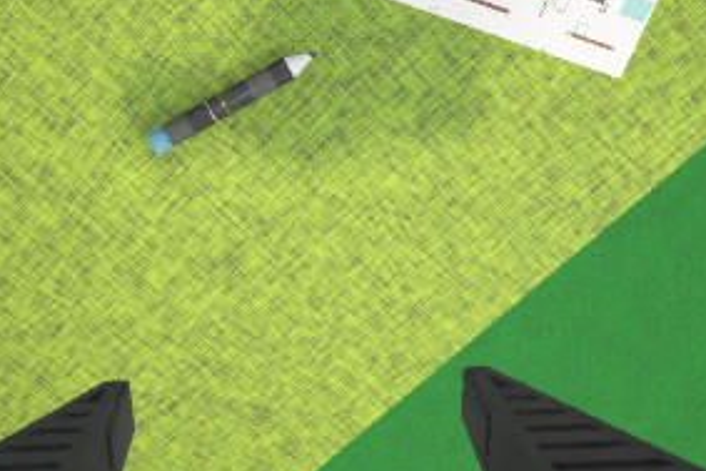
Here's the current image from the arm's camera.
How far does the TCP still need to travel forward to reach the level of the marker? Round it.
0.25 m

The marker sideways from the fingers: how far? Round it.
0.04 m to the left

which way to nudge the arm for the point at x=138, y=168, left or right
left

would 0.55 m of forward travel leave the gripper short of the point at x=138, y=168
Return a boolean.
false

